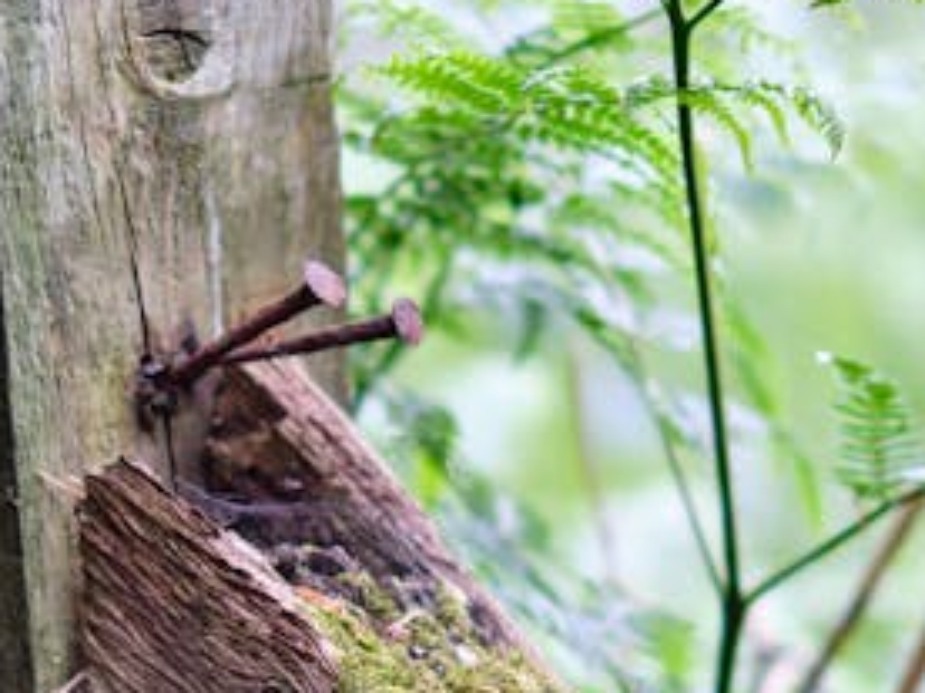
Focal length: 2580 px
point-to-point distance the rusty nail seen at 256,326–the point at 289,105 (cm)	7.5
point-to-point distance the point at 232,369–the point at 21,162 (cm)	7.9
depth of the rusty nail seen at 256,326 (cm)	60.8
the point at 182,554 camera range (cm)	60.6
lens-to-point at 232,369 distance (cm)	63.9
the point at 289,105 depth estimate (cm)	65.1
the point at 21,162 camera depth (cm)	59.0
